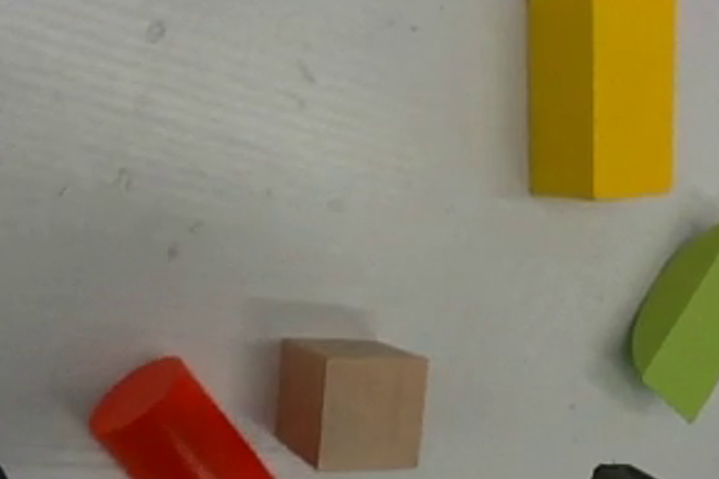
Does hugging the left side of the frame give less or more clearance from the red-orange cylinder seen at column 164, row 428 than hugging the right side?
less
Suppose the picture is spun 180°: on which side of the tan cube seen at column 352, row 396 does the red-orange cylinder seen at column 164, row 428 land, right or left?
right
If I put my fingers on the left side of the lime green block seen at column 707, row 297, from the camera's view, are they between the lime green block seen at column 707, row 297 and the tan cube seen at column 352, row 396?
yes
